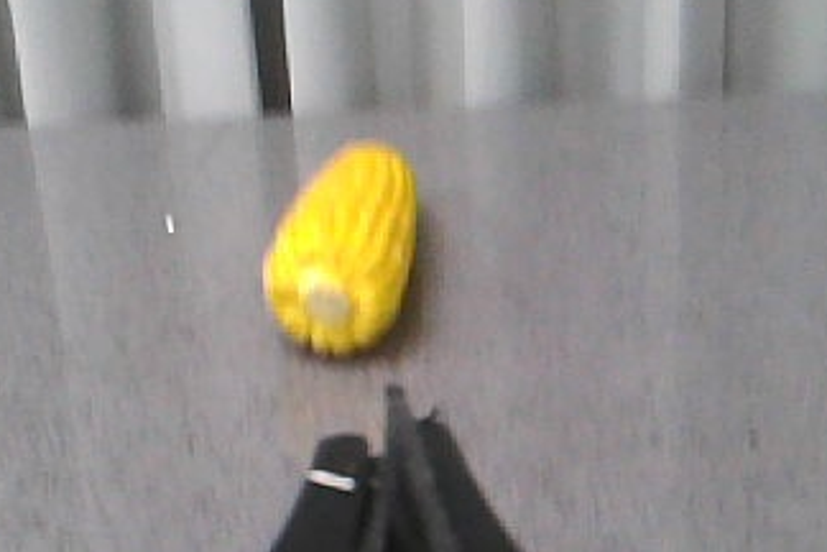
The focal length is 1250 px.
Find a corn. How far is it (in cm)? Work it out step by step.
Position in the image: (343, 244)
Opposite edges: (280, 224), (410, 268)
Size in the image = sqrt((410 - 280)^2 + (268 - 224)^2) = 137 px
True size: about 5.2 cm
Depth = focal length * true size / size in the image = 1250 * 5.2 / 137 = 47.4 cm
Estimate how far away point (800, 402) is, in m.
0.406
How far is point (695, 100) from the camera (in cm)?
76.8
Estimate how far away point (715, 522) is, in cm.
34.5
